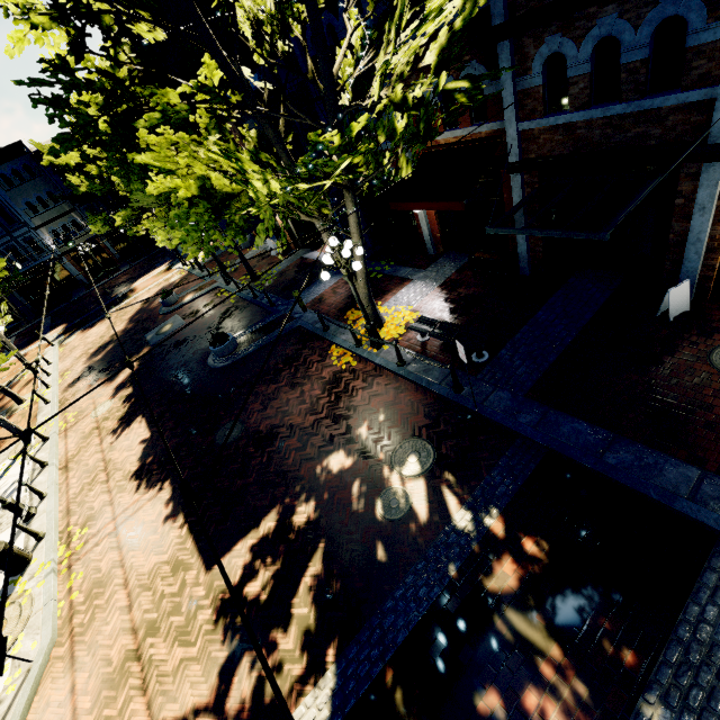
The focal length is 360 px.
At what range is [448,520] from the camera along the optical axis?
6.82 metres

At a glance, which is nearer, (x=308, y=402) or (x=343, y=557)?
(x=343, y=557)

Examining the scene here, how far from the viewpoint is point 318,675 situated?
5.77 m

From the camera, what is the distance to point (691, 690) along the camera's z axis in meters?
4.32

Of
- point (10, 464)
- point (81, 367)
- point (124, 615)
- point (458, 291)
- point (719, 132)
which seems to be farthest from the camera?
point (81, 367)

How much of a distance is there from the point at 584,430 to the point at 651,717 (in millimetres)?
4055

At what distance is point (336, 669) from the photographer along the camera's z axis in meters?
5.73

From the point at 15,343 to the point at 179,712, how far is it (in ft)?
117

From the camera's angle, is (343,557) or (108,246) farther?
(108,246)

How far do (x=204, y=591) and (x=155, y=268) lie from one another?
102 ft

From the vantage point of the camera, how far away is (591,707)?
4508 millimetres

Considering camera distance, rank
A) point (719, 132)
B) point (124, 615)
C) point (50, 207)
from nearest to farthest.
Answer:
point (719, 132), point (124, 615), point (50, 207)

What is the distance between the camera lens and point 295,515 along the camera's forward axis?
8094 millimetres

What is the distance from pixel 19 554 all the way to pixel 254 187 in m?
11.5

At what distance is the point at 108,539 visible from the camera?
380 inches

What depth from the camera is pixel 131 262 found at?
37188 millimetres

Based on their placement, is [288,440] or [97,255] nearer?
[288,440]

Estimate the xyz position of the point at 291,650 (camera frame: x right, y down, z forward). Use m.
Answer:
(-1.16, 4.98, 6.16)

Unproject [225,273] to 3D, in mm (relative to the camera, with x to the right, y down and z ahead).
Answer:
(-7778, -4979, 20828)

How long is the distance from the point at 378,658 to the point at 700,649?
4.27m

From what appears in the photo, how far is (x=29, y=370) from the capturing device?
22.6 m

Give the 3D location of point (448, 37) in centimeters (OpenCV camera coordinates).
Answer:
(132, -483, 539)

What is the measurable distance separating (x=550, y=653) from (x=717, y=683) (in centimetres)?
177
